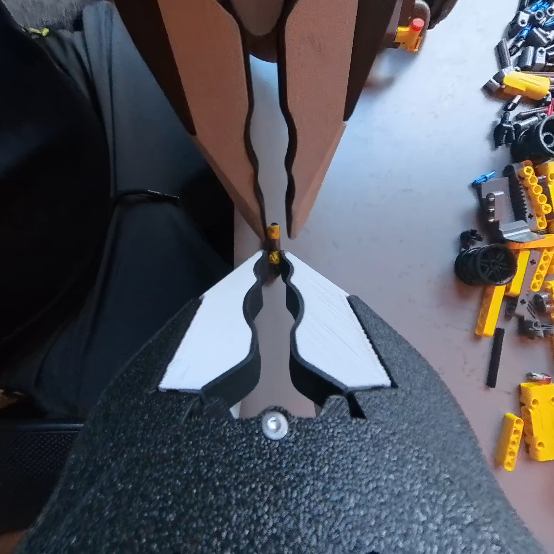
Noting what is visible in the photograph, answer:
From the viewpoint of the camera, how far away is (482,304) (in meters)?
0.184

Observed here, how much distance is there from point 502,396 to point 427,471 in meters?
0.212

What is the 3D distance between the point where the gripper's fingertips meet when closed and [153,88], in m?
0.268

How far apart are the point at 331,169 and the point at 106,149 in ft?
0.793

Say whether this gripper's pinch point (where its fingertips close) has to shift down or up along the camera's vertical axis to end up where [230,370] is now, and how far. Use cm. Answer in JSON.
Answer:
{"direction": "down", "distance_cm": 4.1}

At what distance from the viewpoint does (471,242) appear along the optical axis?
0.605 feet

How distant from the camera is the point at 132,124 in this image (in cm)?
25.8

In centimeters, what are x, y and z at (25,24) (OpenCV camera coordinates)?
(-89.6, -90.0, 82.7)

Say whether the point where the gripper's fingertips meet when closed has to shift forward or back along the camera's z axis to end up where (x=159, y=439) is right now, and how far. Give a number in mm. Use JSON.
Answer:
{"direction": "back", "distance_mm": 104}

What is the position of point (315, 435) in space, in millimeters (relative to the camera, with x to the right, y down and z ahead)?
(8, 34, 50)

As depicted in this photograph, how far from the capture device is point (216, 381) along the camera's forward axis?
0.211 feet

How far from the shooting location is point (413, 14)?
0.158 metres

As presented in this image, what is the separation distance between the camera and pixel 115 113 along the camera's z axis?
0.255 m

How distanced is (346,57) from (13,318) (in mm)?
308

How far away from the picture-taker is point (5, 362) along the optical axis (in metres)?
0.237

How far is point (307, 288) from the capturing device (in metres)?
0.102

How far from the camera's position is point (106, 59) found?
0.260 meters

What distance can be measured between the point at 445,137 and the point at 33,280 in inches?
14.34

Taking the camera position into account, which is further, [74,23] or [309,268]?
[74,23]

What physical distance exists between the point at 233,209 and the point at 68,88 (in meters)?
0.197

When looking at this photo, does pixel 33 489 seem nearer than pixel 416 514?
No

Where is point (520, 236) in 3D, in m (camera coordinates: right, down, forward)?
(0.179, -0.030, 0.171)

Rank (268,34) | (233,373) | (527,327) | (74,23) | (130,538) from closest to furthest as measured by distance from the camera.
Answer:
(130,538), (233,373), (268,34), (527,327), (74,23)

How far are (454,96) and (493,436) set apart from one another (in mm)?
273

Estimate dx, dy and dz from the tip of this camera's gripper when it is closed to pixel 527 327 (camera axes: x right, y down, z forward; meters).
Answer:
(0.195, 0.053, 0.028)

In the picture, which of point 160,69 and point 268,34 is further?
point 268,34

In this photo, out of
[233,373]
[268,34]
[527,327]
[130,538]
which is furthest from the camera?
[527,327]
